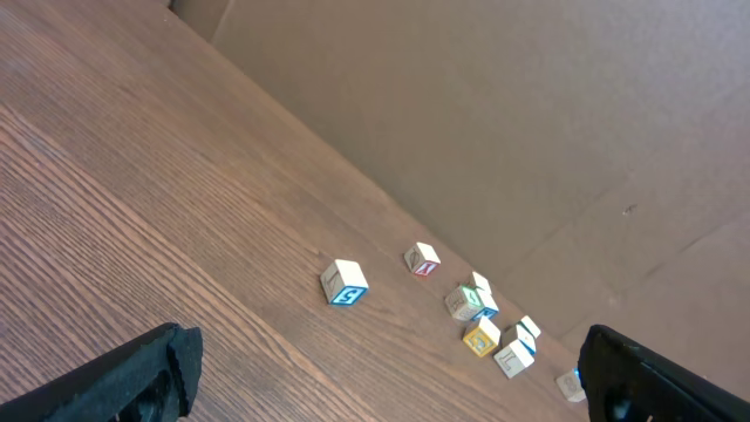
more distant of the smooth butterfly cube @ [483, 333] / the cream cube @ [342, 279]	the smooth butterfly cube
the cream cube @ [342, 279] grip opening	38 mm
